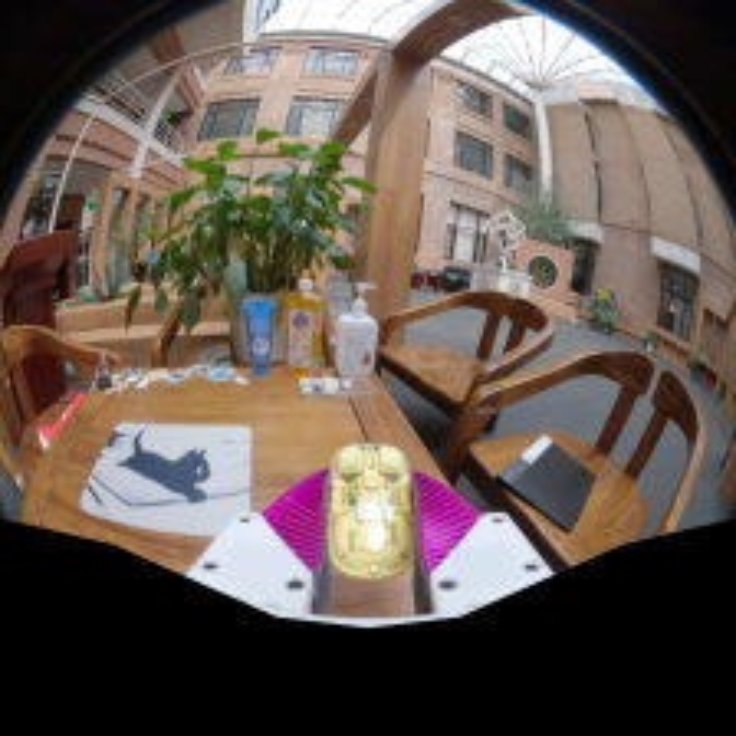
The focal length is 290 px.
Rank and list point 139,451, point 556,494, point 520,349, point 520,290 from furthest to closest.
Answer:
point 520,290
point 520,349
point 556,494
point 139,451

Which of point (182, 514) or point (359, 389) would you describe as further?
point (359, 389)

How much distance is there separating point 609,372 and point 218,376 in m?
1.160

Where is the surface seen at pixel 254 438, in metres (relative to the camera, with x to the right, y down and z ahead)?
(-0.169, 0.106, 0.396)

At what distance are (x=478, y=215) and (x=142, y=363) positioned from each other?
835.3 centimetres

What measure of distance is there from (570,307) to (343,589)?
24.218ft

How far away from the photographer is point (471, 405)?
0.701m

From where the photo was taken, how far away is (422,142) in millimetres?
1345

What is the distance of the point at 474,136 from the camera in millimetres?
5544

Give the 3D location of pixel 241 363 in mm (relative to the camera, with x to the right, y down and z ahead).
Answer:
(-484, -16, 1025)

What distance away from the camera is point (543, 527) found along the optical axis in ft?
1.430

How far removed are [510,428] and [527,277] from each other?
15.989ft

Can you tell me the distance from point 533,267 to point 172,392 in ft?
23.319

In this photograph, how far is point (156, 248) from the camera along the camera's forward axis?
15.463 feet

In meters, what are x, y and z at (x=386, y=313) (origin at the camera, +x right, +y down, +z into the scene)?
(0.109, -0.330, 1.755)

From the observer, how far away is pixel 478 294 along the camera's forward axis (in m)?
1.435

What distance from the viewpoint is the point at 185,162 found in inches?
20.60

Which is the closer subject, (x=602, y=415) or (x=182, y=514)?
(x=182, y=514)

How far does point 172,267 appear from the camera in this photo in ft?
2.900

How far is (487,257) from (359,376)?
8247mm

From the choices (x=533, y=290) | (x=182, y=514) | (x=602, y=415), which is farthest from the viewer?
(x=533, y=290)

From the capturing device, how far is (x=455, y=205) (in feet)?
21.923

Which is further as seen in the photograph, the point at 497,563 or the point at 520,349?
the point at 520,349
